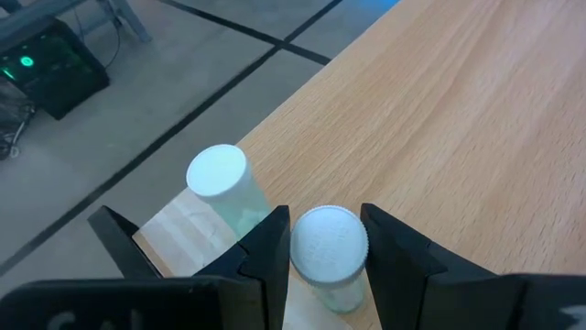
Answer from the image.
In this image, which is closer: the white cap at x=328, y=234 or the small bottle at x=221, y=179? white cap
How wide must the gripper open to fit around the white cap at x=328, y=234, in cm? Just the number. 2.3
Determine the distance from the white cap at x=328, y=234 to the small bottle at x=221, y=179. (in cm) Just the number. 4.9
